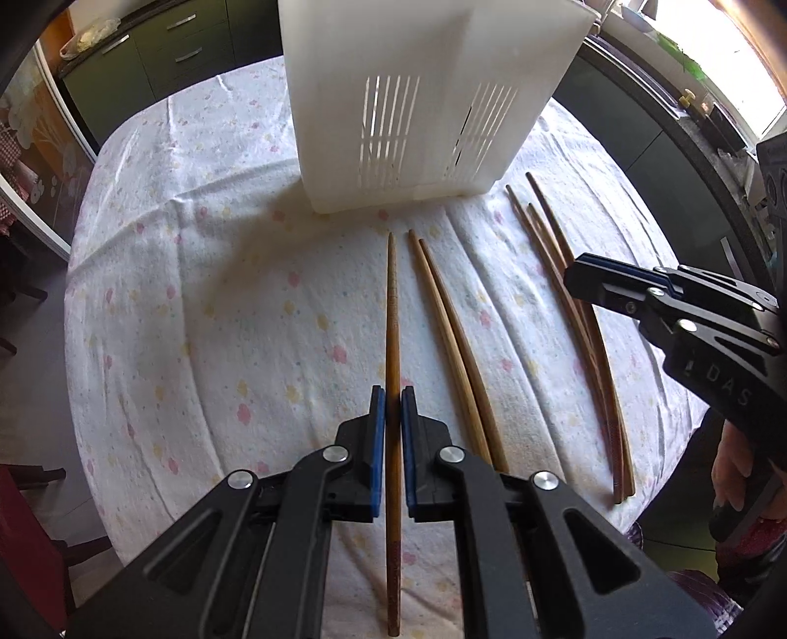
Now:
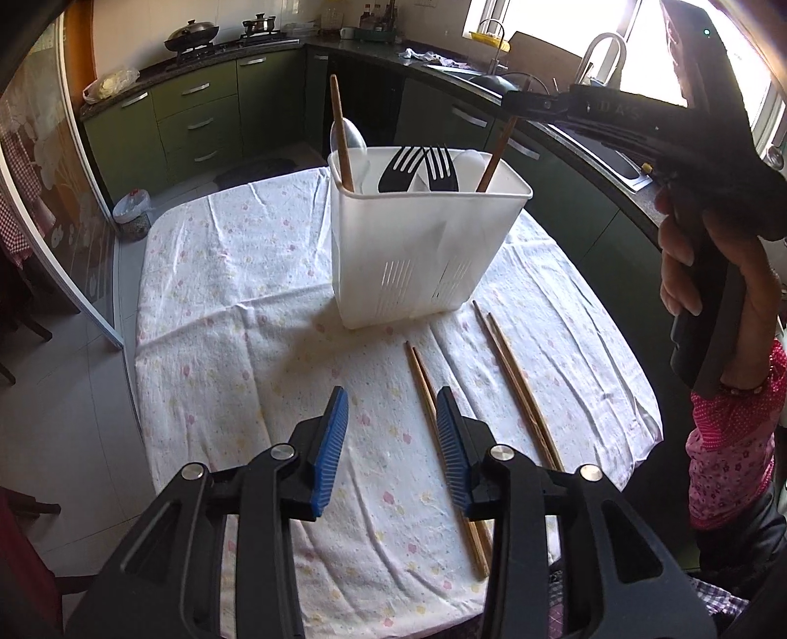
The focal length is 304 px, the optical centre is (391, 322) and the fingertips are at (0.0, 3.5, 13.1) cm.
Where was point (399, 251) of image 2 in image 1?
[388, 58]
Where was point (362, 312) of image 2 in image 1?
[339, 184]
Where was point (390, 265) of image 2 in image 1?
[375, 85]
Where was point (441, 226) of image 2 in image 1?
[460, 23]
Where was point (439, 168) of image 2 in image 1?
out of view
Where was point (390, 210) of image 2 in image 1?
out of view
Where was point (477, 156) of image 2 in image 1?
out of view
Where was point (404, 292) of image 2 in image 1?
[403, 146]
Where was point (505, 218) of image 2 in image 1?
[562, 37]
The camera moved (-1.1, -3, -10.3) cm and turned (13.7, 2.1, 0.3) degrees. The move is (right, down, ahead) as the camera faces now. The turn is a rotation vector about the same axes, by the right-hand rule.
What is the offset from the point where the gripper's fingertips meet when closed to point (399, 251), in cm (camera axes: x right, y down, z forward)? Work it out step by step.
Match in image 1: (388, 58)
Lens distortion: too large to triangulate
Depth ≈ 20.8 cm
Right of the camera = (x - centre x) × depth / focal length = (399 - 391) × 20.8 / 304 = 0.5 cm
Down from the camera = (y - centre y) × depth / focal length = (251 - 322) × 20.8 / 304 = -4.9 cm
Offset = (right, down, depth) - fingertips = (0.5, -4.9, 20.8) - (0.0, 3.5, 13.1) = (0.5, -8.4, 7.7) cm
Would closing now pinch that exact spot? no
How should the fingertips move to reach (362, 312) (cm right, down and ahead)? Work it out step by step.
Match in image 1: (339, 184)
Lens distortion: too large to triangulate
Depth ≈ 26.8 cm
Right of the camera = (x - centre x) × depth / focal length = (362 - 391) × 26.8 / 304 = -2.6 cm
Down from the camera = (y - centre y) × depth / focal length = (312 - 322) × 26.8 / 304 = -0.9 cm
Offset = (right, down, depth) - fingertips = (-2.6, -0.9, 26.8) - (0.0, 3.5, 13.1) = (-2.6, -4.4, 13.7) cm
Would closing now pinch that exact spot? no
